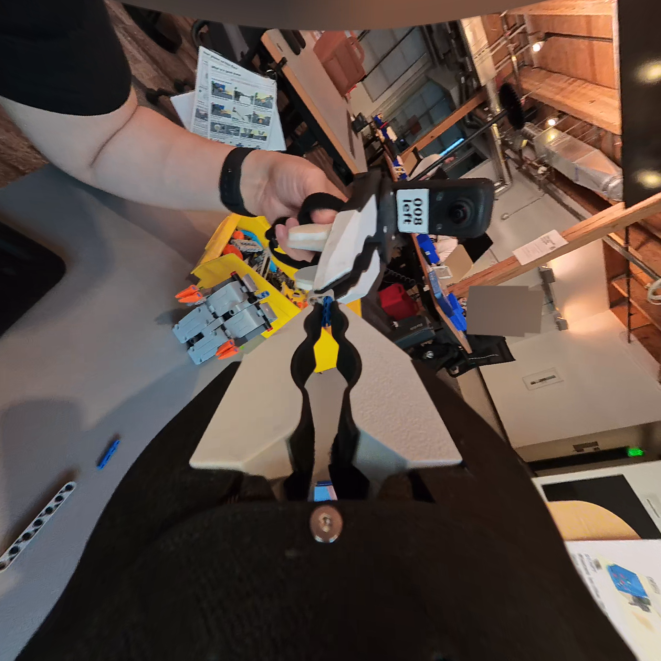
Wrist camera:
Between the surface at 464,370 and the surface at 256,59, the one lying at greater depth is the surface at 464,370.
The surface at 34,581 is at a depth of 18.9cm.
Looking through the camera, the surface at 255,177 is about 25.6cm away.
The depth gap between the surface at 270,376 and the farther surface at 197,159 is 19.2cm.
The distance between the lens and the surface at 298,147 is 143.5cm.
